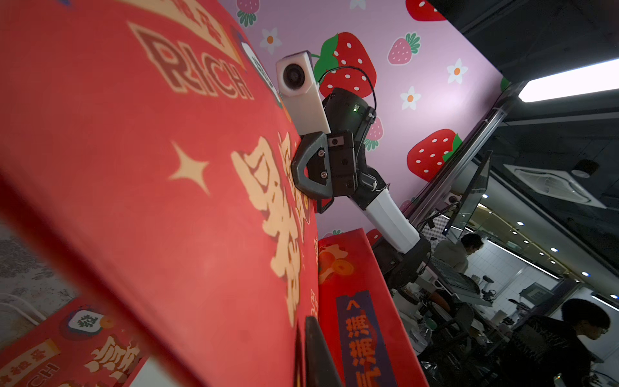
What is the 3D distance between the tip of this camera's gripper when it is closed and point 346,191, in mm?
152

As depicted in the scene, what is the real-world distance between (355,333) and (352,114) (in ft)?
0.764

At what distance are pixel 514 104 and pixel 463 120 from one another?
11.1 centimetres

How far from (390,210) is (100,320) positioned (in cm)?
55.7

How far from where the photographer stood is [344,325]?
0.125m

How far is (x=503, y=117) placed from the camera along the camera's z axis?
61.0 centimetres

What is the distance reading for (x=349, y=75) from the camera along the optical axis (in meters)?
0.610

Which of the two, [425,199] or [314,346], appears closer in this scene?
[314,346]

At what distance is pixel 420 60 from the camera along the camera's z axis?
590 mm

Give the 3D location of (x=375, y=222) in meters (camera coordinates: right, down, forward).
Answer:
(0.127, 0.036, 0.375)

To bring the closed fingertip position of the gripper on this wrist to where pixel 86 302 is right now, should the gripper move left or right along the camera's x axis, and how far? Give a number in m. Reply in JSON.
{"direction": "left", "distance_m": 0.410}

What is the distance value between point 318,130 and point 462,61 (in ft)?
2.037

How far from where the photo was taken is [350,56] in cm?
59.7

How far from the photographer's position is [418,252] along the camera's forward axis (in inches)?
17.52

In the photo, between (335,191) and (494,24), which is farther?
(494,24)

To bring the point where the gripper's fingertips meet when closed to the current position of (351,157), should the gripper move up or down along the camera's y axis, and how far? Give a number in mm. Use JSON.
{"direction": "up", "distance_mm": 91}

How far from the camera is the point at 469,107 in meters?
0.623

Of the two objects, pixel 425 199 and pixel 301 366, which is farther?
pixel 425 199

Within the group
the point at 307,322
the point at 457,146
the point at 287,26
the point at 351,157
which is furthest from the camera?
the point at 457,146

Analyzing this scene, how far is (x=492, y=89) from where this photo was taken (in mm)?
606

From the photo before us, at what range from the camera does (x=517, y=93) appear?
0.562 metres

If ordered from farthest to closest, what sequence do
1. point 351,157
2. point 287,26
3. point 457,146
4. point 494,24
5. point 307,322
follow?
point 494,24
point 457,146
point 287,26
point 351,157
point 307,322

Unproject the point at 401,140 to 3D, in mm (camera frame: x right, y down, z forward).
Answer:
(301, -172, 654)

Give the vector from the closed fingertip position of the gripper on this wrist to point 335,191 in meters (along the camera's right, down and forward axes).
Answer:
(0.035, -0.060, 0.135)

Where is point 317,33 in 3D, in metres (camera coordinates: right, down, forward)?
(0.042, -0.426, 0.588)

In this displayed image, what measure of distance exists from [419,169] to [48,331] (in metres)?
0.893

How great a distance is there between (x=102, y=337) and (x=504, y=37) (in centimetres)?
294.9
